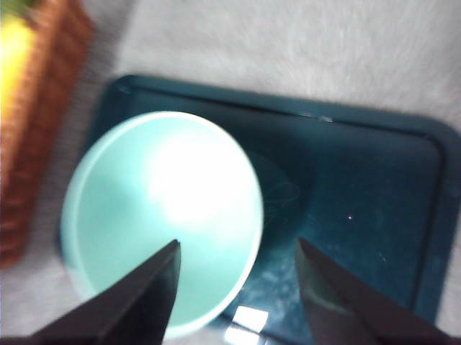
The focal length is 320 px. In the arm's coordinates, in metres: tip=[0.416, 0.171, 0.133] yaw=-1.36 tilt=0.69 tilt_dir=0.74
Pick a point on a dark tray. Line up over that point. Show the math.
Dark tray: pixel (361, 181)
Spot straight below the gripper: (292, 246)
Offset right in the picture ≈ 0.043 m
Offset up in the picture ≈ 0.040 m
Picture right, in the arm's axes = (cos(yaw), sin(yaw)) = (cos(-1.36), sin(-1.36)) = (0.209, -0.978)
Picture up, in the arm's axes = (-sin(yaw), cos(yaw)) = (0.978, 0.209)
Move = offset right · picture right + offset up · picture up = 0.043 · (0.209, -0.978) + 0.040 · (0.978, 0.209) = (0.048, -0.034) m
New position = tip + move = (0.416, 0.171) + (0.048, -0.034) = (0.464, 0.137) m
Length of the move = √(0.048² + (-0.034)²) = 0.059 m
Lined up before moving (within 0.02 m)? 0.059 ≥ 0.02, so no
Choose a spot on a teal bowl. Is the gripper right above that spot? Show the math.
Teal bowl: pixel (166, 177)
Spot straight below the gripper: (292, 246)
Offset right in the picture ≈ -0.087 m
Offset up in the picture ≈ 0.046 m
Picture right, in the arm's axes = (cos(yaw), sin(yaw)) = (cos(-1.36), sin(-1.36)) = (0.209, -0.978)
Picture up, in the arm's axes = (-sin(yaw), cos(yaw)) = (0.978, 0.209)
Move = offset right · picture right + offset up · picture up = -0.087 · (0.209, -0.978) + 0.046 · (0.978, 0.209) = (0.027, 0.095) m
New position = tip + move = (0.416, 0.171) + (0.027, 0.095) = (0.443, 0.266) m
Length of the move = √(0.027² + 0.095²) = 0.099 m
Lined up (within 0.02 m)? 0.099 ≥ 0.02, so no
